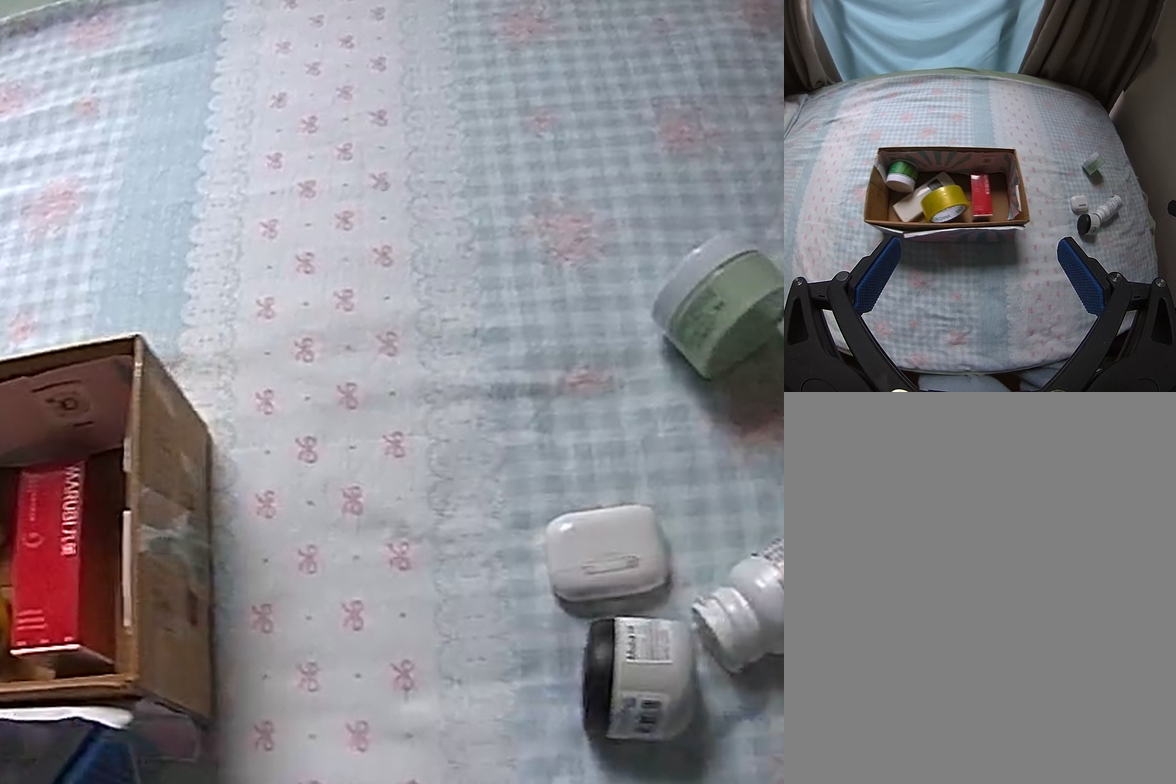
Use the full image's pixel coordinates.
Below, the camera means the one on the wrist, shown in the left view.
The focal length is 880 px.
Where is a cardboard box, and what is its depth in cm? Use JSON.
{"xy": [174, 510], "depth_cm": 39.3}
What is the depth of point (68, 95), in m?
0.585
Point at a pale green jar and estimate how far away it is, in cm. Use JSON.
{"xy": [723, 306], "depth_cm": 42.1}
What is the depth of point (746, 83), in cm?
55.4
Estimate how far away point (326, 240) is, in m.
0.512
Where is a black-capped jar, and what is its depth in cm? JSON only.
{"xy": [640, 680], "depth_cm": 36.4}
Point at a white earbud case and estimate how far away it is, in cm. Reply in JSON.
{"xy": [609, 555], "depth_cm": 42.1}
